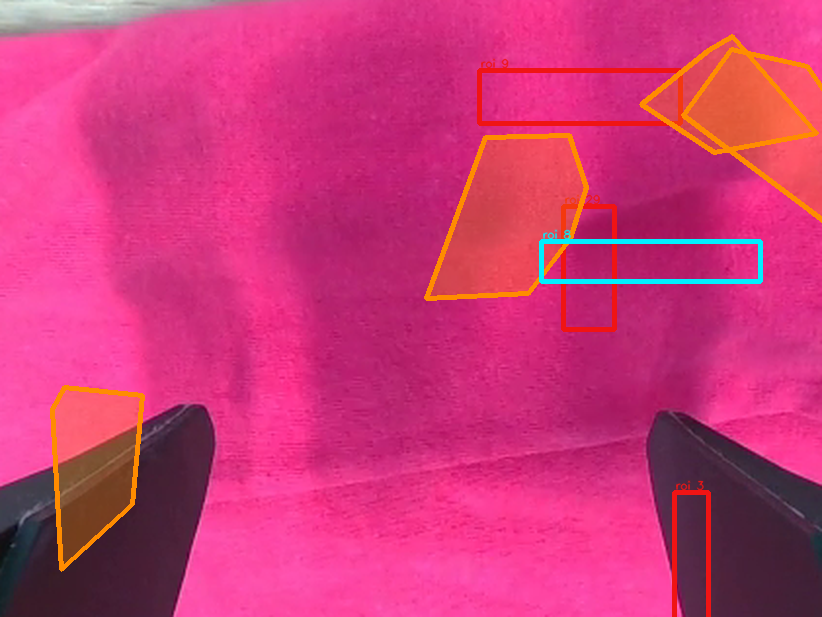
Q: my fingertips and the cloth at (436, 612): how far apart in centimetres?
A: 5.5 centimeters
